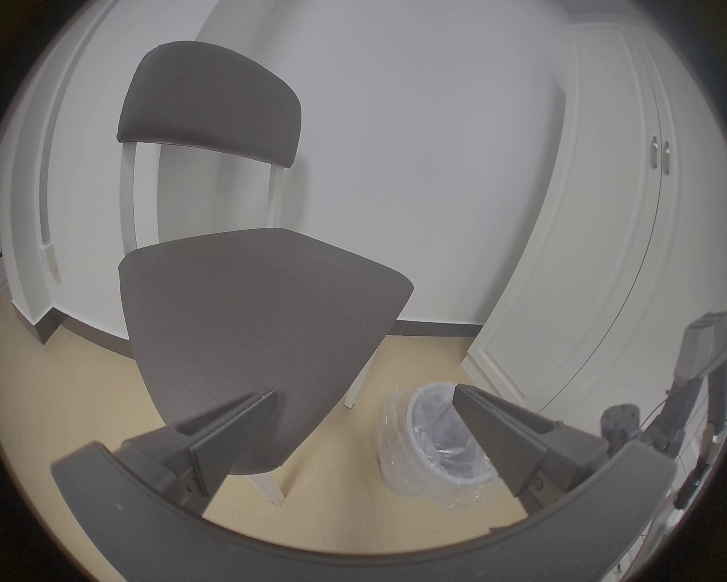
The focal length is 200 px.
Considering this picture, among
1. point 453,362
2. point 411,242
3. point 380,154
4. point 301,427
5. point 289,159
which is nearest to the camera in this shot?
point 301,427

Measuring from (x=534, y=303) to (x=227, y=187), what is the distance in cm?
107.2

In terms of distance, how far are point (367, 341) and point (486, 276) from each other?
3.147 feet

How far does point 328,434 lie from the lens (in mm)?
455

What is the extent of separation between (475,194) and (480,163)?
0.13 metres

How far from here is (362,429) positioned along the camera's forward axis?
491mm

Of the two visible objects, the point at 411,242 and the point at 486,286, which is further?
the point at 486,286

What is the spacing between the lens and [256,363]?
10.9 centimetres

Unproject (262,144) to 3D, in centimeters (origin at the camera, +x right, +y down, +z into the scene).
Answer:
(-20.0, -29.4, 30.2)

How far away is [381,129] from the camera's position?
497mm

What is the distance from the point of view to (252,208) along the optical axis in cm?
53.7

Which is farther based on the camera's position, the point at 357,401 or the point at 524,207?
the point at 524,207

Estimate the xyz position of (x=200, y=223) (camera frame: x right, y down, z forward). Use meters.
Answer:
(-0.455, -0.194, 0.433)

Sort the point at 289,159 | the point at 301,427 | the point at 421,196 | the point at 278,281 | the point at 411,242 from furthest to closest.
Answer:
the point at 411,242, the point at 421,196, the point at 289,159, the point at 278,281, the point at 301,427

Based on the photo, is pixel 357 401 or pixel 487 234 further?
pixel 487 234

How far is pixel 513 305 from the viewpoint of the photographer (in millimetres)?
625

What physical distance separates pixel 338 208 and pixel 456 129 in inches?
20.16

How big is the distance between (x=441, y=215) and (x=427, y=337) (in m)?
0.61

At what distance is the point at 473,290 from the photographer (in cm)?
91.7

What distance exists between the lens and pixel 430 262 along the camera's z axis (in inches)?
30.77

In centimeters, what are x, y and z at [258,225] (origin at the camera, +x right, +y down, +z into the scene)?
(-33.9, -21.9, 57.0)

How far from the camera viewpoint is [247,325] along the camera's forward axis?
0.438ft

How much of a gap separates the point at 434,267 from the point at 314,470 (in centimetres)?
80.6
